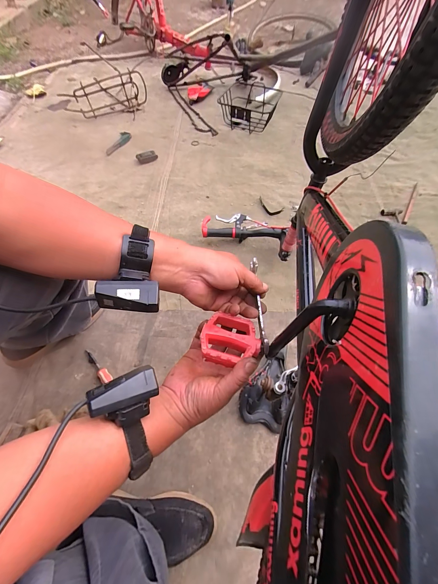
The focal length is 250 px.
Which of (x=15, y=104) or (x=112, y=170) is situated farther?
(x=15, y=104)

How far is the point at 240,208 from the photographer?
38.30 inches

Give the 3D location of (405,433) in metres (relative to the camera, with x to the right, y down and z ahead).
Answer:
(0.093, 0.070, 0.125)

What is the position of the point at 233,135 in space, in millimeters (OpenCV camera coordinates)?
(67, -736, 1182)

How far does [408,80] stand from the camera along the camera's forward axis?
0.862 feet

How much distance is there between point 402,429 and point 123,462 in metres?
0.244

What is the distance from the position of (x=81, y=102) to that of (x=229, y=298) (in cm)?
147.0

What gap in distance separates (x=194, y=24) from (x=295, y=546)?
2.807 m

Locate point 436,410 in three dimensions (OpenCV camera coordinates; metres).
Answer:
(0.111, 0.060, 0.128)

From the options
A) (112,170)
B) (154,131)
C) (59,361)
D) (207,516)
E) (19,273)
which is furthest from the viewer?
(154,131)

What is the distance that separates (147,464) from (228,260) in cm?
25.0

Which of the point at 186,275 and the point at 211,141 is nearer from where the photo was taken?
the point at 186,275

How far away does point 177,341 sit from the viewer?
71.7 centimetres

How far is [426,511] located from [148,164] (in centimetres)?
125.1

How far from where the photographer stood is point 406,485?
0.117 m

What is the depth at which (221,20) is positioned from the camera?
1.799m

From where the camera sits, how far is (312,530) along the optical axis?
216 mm

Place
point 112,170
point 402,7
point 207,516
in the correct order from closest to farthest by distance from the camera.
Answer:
point 402,7 < point 207,516 < point 112,170

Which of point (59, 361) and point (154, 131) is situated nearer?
point (59, 361)

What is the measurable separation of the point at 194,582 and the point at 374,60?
103.4 centimetres

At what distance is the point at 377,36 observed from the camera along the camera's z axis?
419 millimetres

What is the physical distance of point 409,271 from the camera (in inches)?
6.24

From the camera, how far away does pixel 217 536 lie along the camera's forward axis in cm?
50.8
